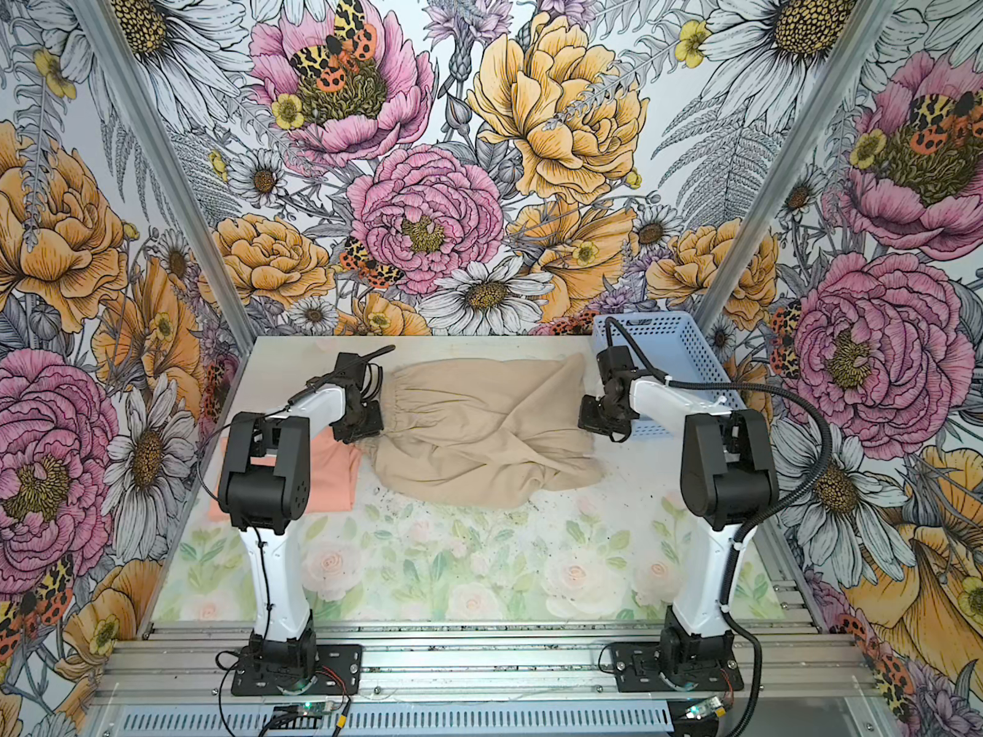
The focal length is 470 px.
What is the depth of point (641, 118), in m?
0.864
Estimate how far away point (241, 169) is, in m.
0.930
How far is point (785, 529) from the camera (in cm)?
94.6
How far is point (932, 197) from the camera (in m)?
0.655
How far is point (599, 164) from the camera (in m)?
0.928
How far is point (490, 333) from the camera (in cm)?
127.5
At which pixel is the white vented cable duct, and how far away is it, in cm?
(398, 720), 71.8 cm
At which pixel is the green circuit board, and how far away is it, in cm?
(314, 707), 72.2 cm
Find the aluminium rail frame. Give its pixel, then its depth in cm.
(148, 661), 81.0 cm
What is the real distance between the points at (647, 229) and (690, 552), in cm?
70.7
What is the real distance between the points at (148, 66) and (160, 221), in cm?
25.8
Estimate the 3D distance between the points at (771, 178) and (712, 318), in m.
0.354
